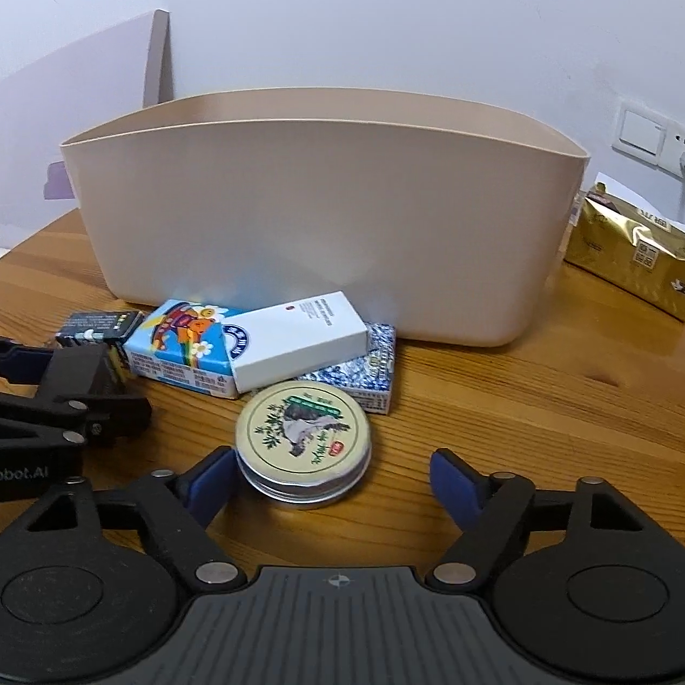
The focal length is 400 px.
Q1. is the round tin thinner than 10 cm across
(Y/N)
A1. Y

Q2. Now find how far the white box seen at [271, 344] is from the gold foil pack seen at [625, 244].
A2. 29.3 cm

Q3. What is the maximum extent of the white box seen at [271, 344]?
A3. 5.8 cm

